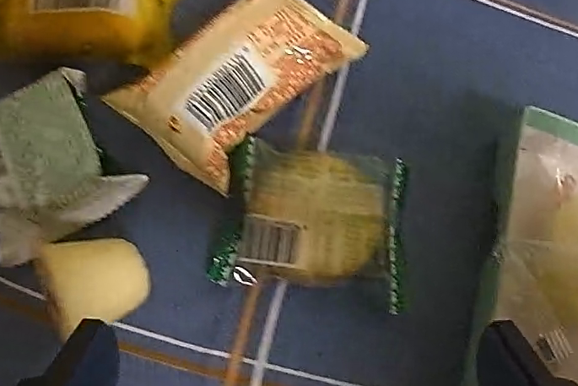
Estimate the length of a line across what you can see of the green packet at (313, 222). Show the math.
Actual size ~ 6.8 cm
Edges: (231, 208), (401, 237)
Apparent size = sqrt((401 - 231)**2 + (237 - 208)**2) = 172 px
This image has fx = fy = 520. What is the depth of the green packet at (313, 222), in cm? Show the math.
Depth = focal length * actual size / apparent size = 520 * 6.8 / 172 = 20.6 cm
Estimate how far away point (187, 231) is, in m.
0.208
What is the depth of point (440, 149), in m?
0.237
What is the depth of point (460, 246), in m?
0.219
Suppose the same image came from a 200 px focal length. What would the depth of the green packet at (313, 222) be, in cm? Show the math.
Depth = focal length * actual size / apparent size = 200 * 6.8 / 172 = 7.9 cm
